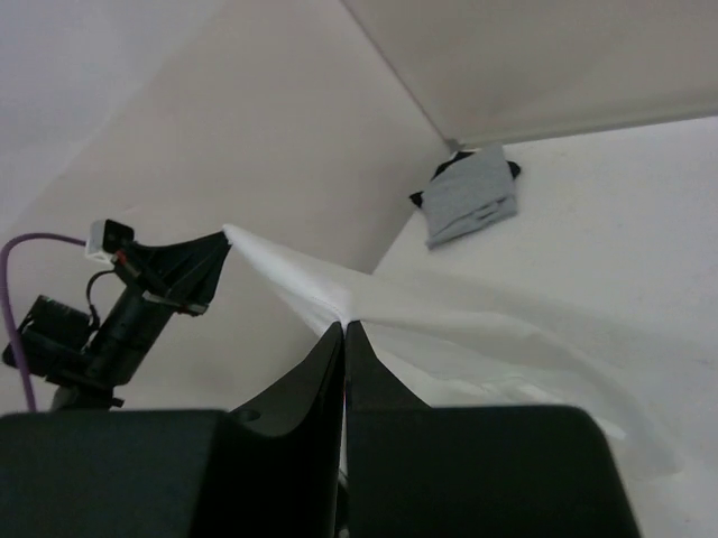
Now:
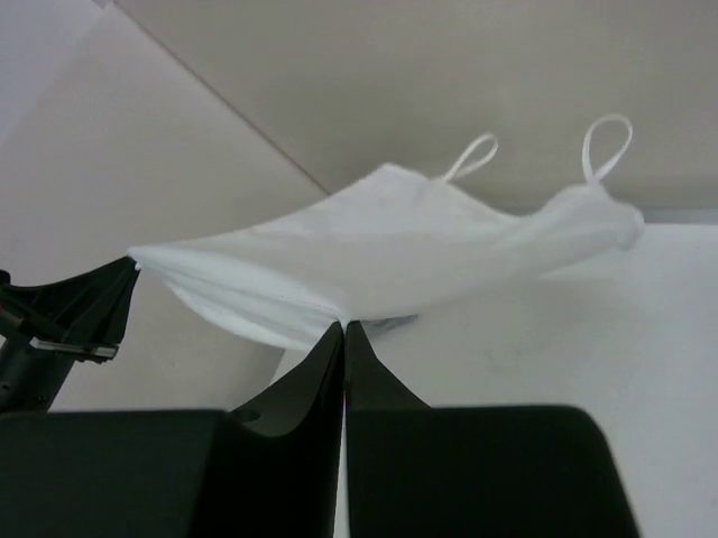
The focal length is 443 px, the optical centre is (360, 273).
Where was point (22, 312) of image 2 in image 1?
moved
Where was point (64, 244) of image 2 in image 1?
[229, 123]
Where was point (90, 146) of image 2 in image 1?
[259, 48]
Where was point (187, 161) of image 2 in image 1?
[328, 77]
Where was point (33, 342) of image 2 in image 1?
moved
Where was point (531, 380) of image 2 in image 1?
[635, 245]
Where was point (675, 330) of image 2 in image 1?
out of view
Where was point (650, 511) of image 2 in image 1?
out of view
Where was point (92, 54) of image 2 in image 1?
out of view
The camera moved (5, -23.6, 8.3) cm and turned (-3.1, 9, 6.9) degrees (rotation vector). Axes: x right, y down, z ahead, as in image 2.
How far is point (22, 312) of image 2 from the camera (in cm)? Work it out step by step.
Same point in image 1: it moved, so can't triangulate
Depth by eye ~ 36.7 cm
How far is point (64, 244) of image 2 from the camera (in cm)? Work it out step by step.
Same point in image 1: (229, 123)
Lens distortion: small
Without the rotation = (229, 123) rotated by (3.1, -9, -6.9) degrees = (125, 108)
Shift in y = 108 - 244 = -136 px
Pixels from centre = 108 - 273 = -165 px
Depth = (focal length * move down - pixels from centre * move ahead) / shift = (443 * (-23.6) - (-165) * 8.3) / (-136) = (-10454.8 - (-1369.5)) / (-136) = -9085.3 / (-136) = 66.8 cm
